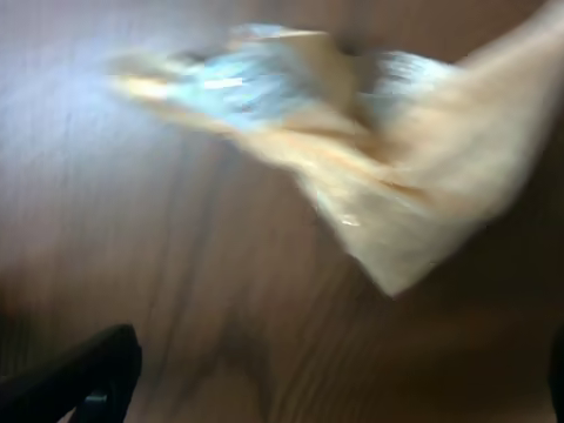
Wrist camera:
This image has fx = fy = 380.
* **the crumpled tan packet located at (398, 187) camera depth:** 141 mm.
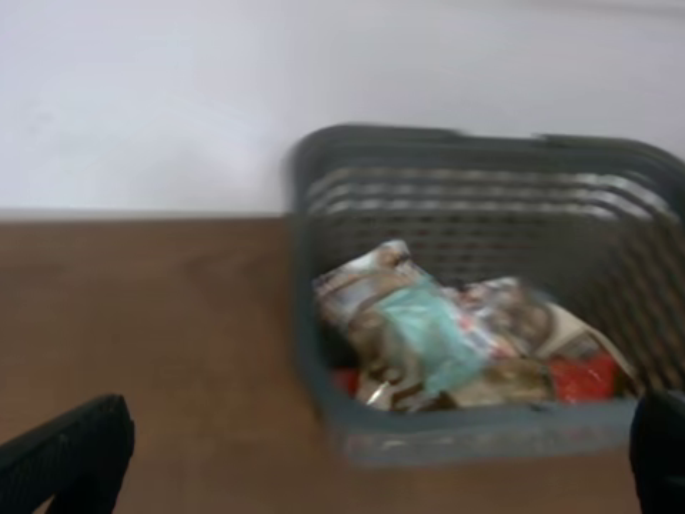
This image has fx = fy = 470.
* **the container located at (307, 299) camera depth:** 335 mm.
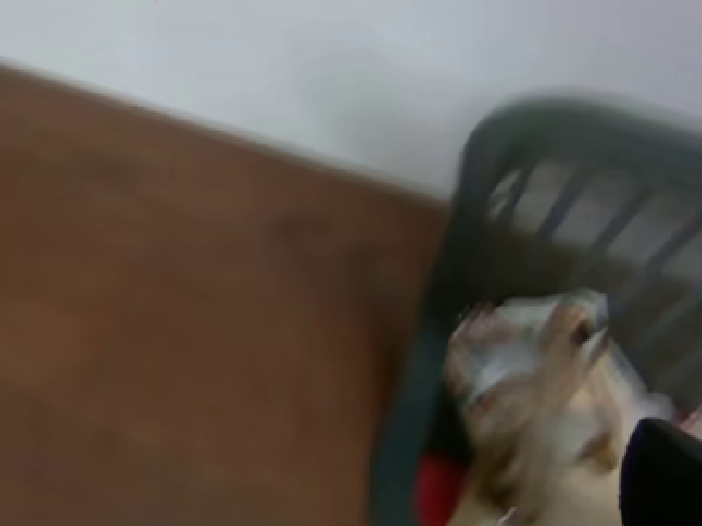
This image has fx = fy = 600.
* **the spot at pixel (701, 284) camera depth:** 430 mm.
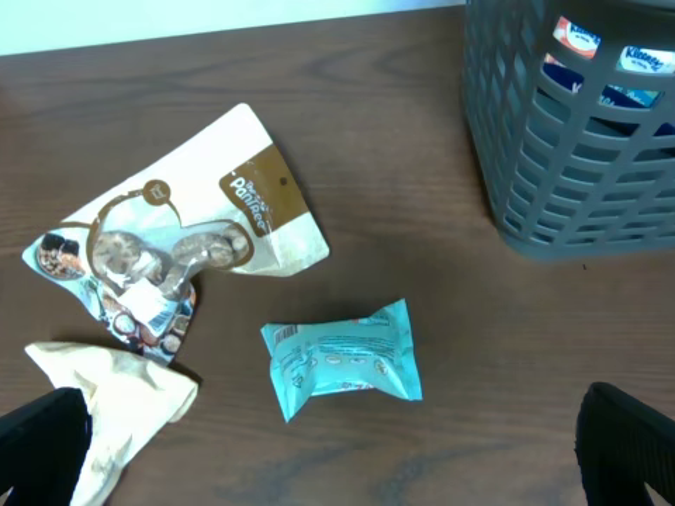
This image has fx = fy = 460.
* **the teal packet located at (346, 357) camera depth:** 346 mm.
